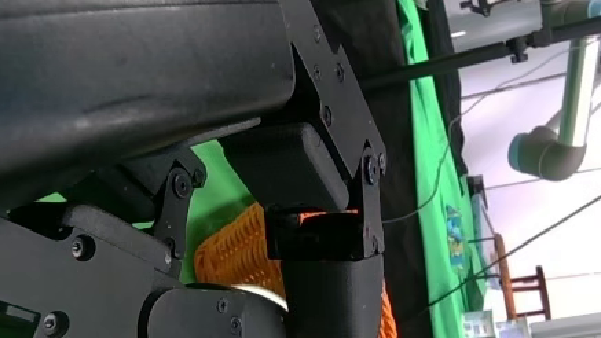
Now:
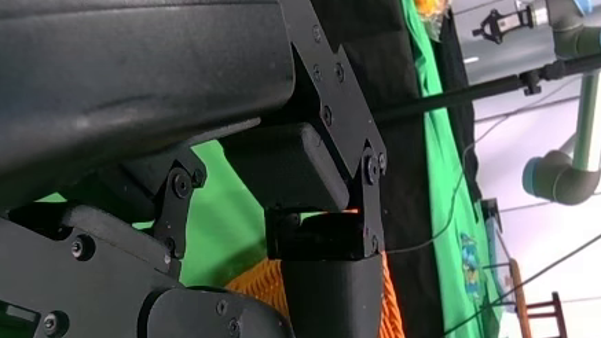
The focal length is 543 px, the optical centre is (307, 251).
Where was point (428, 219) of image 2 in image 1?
[413, 190]
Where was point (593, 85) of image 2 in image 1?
[579, 60]
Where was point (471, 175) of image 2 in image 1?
[457, 148]
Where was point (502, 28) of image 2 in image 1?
[490, 0]
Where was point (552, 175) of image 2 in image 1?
[537, 150]
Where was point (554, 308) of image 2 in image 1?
[538, 282]
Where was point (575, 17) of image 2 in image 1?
out of view
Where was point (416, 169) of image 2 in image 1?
[401, 139]
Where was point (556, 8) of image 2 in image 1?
out of view
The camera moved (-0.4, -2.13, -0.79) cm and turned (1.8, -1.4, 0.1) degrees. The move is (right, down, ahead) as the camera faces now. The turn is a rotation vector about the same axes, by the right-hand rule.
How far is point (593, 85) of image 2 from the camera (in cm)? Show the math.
Match in image 1: (579, 60)
Lens distortion: small
Without the rotation = (579, 60) rotated by (-1.8, 1.4, -0.1) degrees = (592, 76)
Shift in y = 76 − 85 = -9 px, too small to triangulate
Depth ≈ 127.8 cm
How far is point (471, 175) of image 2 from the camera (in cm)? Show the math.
Match in image 1: (457, 148)
Lens distortion: small
Without the rotation = (457, 148) rotated by (-1.8, 1.4, -0.1) degrees = (470, 165)
Shift in y = 165 − 175 = -10 px
Pixels from centre = 165 − 251 = -86 px
Depth = (focal length × move down − pixels from centre × move ahead) / shift = (543 × (-2.13) − (-86) × (-0.79)) / (-10) = (-1156.59 − 67.94) / (-10) = -1224.53 / (-10) = 122.5 cm
